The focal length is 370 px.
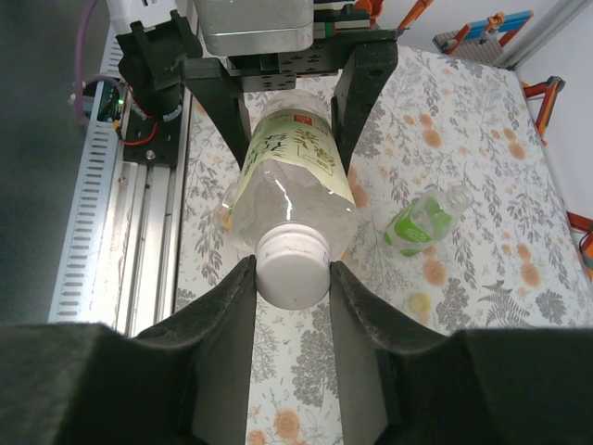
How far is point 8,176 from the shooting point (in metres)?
0.44

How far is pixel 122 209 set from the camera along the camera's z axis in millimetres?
468

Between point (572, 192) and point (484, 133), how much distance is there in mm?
218

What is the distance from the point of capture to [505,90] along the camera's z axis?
804 mm

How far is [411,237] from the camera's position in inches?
19.19

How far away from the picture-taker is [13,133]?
0.47 meters

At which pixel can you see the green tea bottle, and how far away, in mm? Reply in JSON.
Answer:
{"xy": [292, 171], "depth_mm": 166}

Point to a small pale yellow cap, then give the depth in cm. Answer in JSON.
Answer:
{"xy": [419, 300], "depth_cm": 54.0}

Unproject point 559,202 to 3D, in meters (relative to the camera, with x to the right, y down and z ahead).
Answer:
(0.516, -0.037, 0.713)

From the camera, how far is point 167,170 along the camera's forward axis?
0.51 metres

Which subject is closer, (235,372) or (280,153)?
(235,372)

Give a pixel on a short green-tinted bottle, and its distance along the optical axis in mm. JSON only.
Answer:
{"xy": [422, 223], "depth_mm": 465}

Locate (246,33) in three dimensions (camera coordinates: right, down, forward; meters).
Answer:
(-0.020, -0.071, 0.138)

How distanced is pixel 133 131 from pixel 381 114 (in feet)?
1.37

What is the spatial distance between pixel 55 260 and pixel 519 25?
991mm

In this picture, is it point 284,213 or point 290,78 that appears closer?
point 284,213

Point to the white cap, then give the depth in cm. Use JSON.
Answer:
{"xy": [294, 269], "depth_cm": 13.9}

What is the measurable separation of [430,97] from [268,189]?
66.1cm

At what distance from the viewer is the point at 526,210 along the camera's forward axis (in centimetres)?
67.8

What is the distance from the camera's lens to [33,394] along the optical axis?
0.03m

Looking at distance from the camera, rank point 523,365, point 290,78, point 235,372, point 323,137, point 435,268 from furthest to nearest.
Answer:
point 435,268, point 290,78, point 323,137, point 235,372, point 523,365
